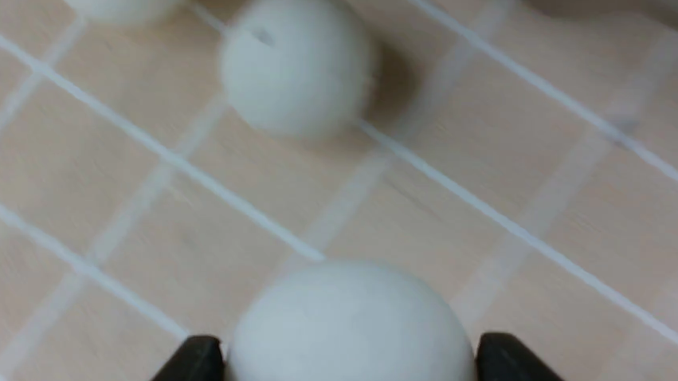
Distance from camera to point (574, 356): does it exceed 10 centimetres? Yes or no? Yes.
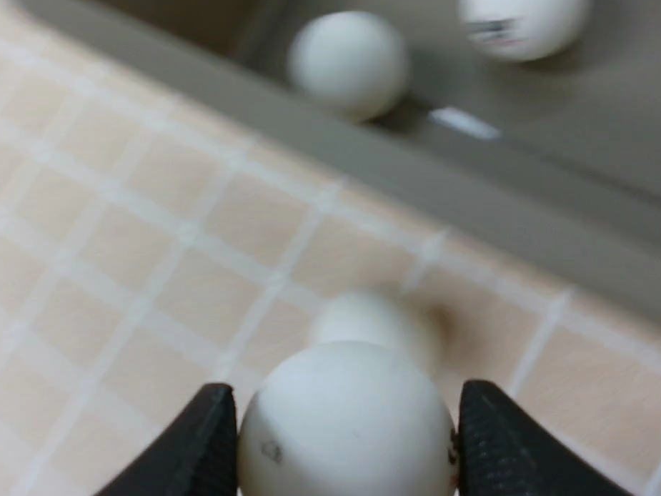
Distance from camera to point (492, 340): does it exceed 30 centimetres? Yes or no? No.
